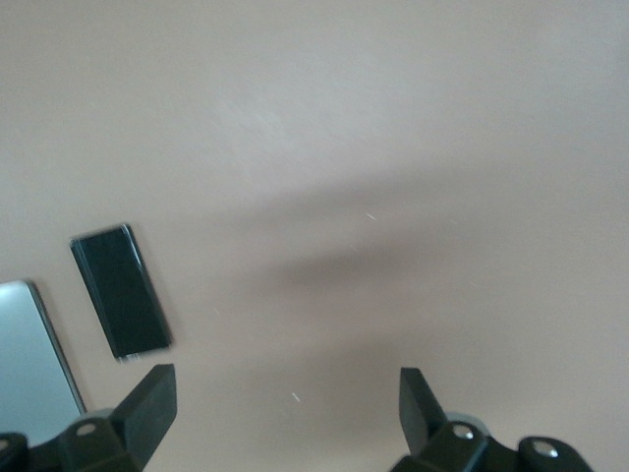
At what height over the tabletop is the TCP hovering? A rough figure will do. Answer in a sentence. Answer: To bring its tips level with the tabletop, the hand must descend 28 centimeters.
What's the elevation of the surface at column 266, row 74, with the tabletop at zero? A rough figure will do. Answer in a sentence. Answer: The surface at column 266, row 74 is 0 centimeters above the tabletop.
